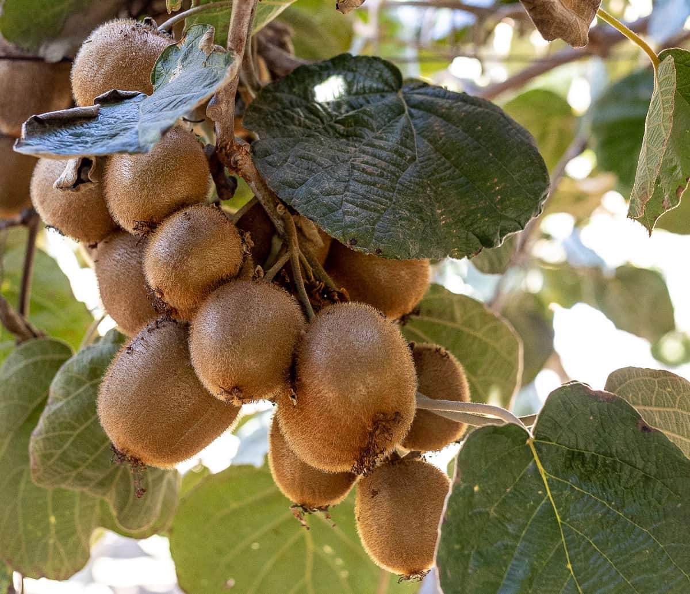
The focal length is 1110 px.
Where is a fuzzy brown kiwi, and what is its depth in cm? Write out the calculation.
Position in the image: (349, 390)
Edge pixels: (332, 471), (367, 306)
Size in pixels = sqrt((367 - 332)^2 + (471 - 306)^2) = 169 px
Physical size: about 5.9 cm
Distance from the camera = focal length * physical size / size in pixels = 1110 * 5.9 / 169 = 38.8 cm
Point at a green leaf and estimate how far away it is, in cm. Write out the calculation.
Position in the image: (394, 159)
Edge pixels: (245, 114), (541, 203)
Size in pixels = sqrt((541 - 245)^2 + (203 - 114)^2) = 309 px
Physical size: about 12.4 cm
Distance from the camera = focal length * physical size / size in pixels = 1110 * 12.4 / 309 = 44.5 cm
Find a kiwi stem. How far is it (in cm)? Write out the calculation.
Position in the image: (469, 410)
Edge pixels: (417, 401), (524, 425)
Size in pixels = sqrt((524 - 417)^2 + (425 - 401)^2) = 110 px
Physical size: about 4.1 cm
Distance from the camera = focal length * physical size / size in pixels = 1110 * 4.1 / 110 = 41.4 cm
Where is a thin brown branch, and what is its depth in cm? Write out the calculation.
Position in the image: (28, 265)
Edge pixels: (23, 317), (35, 213)
Size in pixels = sqrt((35 - 23)^2 + (317 - 213)^2) = 105 px
Physical size: about 5.7 cm
Distance from the camera = focal length * physical size / size in pixels = 1110 * 5.7 / 105 = 60.3 cm
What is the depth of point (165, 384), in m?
0.404
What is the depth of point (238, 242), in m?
0.410
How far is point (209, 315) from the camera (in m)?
0.392
